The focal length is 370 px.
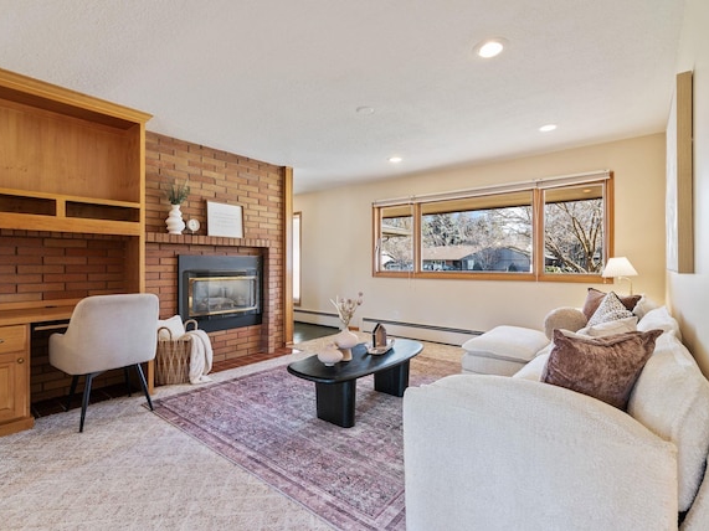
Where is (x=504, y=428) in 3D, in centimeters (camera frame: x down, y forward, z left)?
(48, 109, -44)

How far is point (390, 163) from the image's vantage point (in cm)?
464

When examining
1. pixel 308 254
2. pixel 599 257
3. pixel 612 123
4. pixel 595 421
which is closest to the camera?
pixel 595 421

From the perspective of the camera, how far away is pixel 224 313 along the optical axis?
413 centimetres

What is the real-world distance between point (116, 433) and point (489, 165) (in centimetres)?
465

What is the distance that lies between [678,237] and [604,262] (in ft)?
8.22

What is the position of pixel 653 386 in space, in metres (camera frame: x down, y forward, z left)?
(0.38, 1.16, -0.93)

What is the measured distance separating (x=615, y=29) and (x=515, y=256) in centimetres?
287

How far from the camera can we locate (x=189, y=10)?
178 centimetres

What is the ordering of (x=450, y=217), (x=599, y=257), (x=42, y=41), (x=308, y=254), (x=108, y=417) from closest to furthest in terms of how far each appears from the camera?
(x=42, y=41) < (x=108, y=417) < (x=599, y=257) < (x=450, y=217) < (x=308, y=254)

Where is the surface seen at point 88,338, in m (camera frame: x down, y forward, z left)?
(0.48, 2.38, 1.76)

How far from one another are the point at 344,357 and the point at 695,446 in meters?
1.96

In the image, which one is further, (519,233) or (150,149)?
(519,233)

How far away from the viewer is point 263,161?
452 centimetres

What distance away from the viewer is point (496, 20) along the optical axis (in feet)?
6.18

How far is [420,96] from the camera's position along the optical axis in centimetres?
275

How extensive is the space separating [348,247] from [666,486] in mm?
5278

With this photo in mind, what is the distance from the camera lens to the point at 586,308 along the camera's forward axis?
325cm

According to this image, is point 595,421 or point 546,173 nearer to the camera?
point 595,421

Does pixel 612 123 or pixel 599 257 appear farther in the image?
pixel 599 257

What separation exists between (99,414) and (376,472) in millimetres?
2114

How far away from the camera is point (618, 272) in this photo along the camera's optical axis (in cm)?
345

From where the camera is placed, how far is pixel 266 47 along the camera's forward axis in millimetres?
2110
